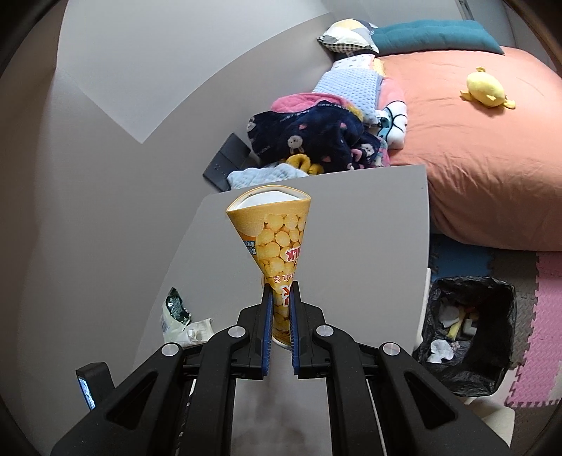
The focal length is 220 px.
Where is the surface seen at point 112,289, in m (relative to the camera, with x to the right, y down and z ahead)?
(-0.369, 0.118, 0.357)

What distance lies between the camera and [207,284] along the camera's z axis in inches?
13.63

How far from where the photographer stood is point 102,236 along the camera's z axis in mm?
341

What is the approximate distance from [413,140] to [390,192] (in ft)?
1.74

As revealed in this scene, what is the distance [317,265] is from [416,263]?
4.43 inches

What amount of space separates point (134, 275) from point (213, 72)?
623 mm

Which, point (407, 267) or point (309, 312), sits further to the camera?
point (407, 267)

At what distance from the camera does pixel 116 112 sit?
12.78 inches

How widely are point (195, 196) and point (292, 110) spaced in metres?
0.34

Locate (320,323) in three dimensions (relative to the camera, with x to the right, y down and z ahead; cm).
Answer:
(1.7, 3.8, 8.6)

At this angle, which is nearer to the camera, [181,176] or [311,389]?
[311,389]

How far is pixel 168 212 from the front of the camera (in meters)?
0.47

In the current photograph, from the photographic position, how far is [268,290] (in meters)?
0.11

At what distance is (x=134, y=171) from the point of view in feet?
1.27

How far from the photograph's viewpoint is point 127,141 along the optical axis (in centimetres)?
36.3

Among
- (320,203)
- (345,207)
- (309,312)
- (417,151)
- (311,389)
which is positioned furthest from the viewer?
(417,151)

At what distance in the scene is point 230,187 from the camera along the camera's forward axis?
588mm
